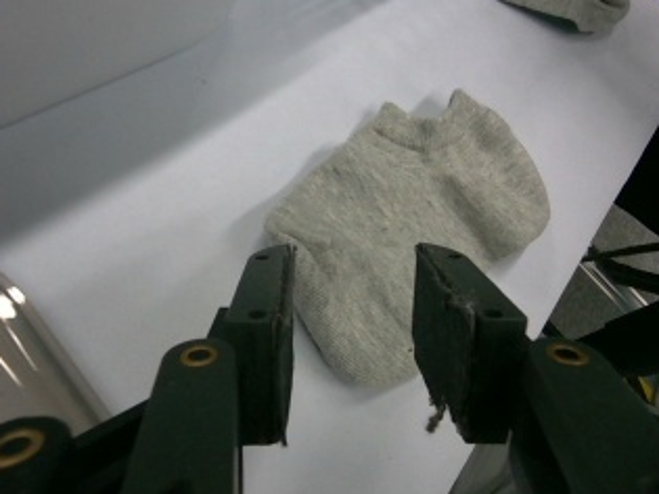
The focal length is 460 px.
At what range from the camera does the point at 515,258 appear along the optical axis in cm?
20.3

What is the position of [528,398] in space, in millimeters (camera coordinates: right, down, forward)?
(29, 22, 67)

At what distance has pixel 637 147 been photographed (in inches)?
10.80

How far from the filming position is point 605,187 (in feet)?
0.81

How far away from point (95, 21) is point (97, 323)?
0.265 feet

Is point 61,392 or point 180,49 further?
point 180,49

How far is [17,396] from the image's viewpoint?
0.358ft

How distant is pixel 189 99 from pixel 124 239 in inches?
2.28

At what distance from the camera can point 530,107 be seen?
245mm

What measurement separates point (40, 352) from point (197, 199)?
0.06m

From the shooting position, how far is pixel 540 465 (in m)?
0.06

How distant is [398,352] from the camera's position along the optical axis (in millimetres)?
162

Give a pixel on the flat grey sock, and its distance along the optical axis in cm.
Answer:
(408, 227), 18.4 cm

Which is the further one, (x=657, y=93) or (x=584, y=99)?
(x=657, y=93)

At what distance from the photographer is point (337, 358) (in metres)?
0.15

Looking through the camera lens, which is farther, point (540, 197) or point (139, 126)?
point (540, 197)

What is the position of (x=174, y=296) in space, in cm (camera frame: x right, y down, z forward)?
(-4.7, 1.5, 13.7)

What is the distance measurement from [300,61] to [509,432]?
0.533 feet
